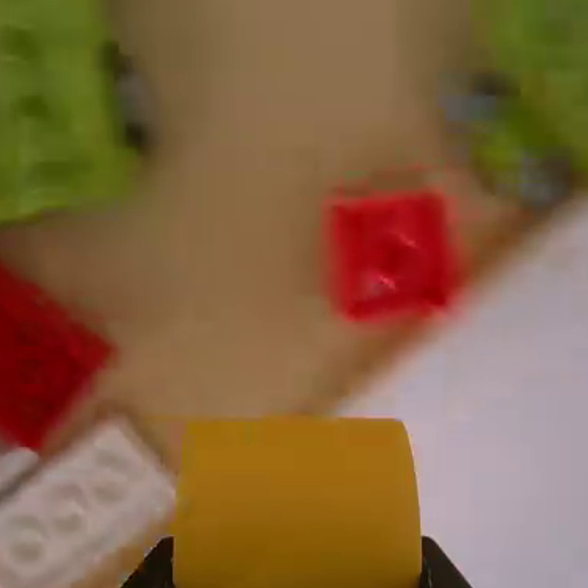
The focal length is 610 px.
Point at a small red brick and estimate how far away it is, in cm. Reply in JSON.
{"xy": [389, 254], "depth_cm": 16.4}
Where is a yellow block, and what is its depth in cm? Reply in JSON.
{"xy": [298, 511], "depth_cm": 8.0}
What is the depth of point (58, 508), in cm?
17.9
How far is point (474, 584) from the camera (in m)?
0.20
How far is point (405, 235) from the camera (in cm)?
16.3
